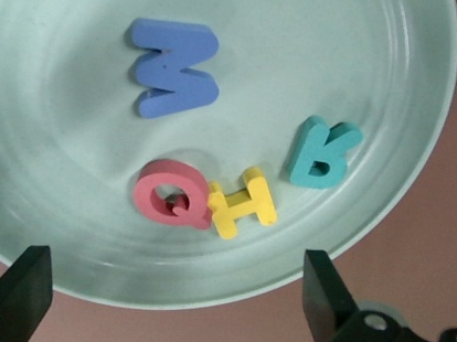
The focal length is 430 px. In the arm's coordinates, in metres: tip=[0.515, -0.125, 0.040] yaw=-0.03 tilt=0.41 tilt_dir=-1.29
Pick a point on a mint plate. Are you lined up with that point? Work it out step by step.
Mint plate: at (16, 61)
Going straight down, the gripper lands at: (172, 213)
Gap right in the image ≈ -0.054 m
Gap up in the image ≈ 0.074 m
Image right, in the arm's axes = (cos(yaw), sin(yaw)) = (cos(-0.03), sin(-0.03)) = (1.000, -0.030)
Image up, in the arm's axes = (-sin(yaw), cos(yaw)) = (0.030, 1.000)
Move = gap right × image right + gap up × image up = -0.054 × (1.000, -0.030) + 0.074 × (0.030, 1.000) = (-0.052, 0.076) m
Goal = tip + move = (0.515, -0.125) + (-0.052, 0.076) = (0.463, -0.049) m
Length of the move = √((-0.052)² + 0.076²) = 0.092 m
Lined up (within 0.02 m)? 0.092 ≥ 0.02, so no
